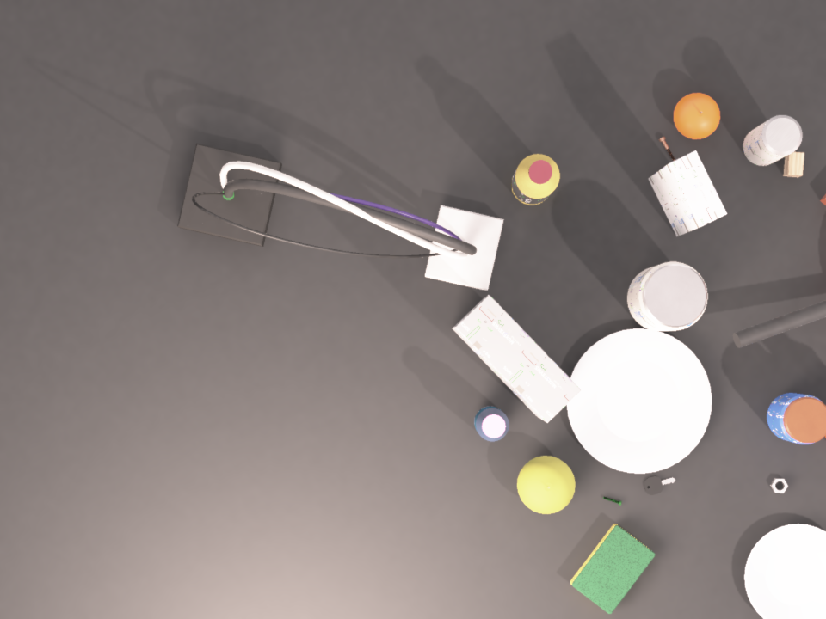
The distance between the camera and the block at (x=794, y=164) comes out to 2.26 meters.
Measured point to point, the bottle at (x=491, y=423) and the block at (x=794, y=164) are 0.55 meters apart.
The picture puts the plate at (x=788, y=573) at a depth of 2.27 meters.
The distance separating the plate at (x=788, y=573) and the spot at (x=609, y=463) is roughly 0.29 meters.
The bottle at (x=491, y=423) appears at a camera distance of 2.16 meters.
